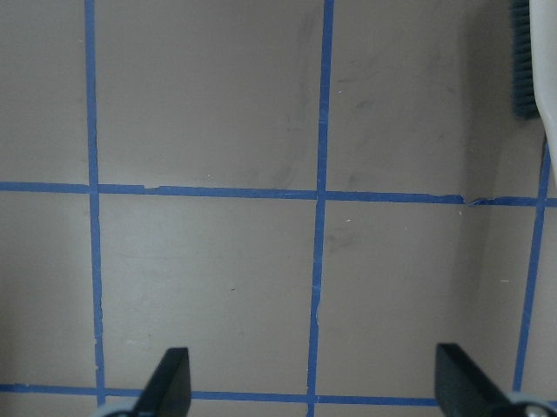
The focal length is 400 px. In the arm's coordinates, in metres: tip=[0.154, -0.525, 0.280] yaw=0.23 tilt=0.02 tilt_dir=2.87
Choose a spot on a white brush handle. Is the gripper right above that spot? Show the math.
White brush handle: pixel (538, 21)
Where the gripper would land: (295, 239)
Error right in the picture ~ 0.219 m
Error up in the picture ~ 0.207 m
Picture right, in the arm's axes = (cos(yaw), sin(yaw)) = (cos(0.23), sin(0.23)) = (0.974, 0.228)
Picture up, in the arm's axes = (-sin(yaw), cos(yaw)) = (-0.228, 0.974)
Move = error right * picture right + error up * picture up = 0.219 * (0.974, 0.228) + 0.207 * (-0.228, 0.974) = (0.166, 0.252) m
New position = tip + move = (0.154, -0.525) + (0.166, 0.252) = (0.320, -0.273) m
Length of the move = sqrt(0.166**2 + 0.252**2) = 0.302 m
Lined up (within 0.02 m)? 0.302 >= 0.02, so no
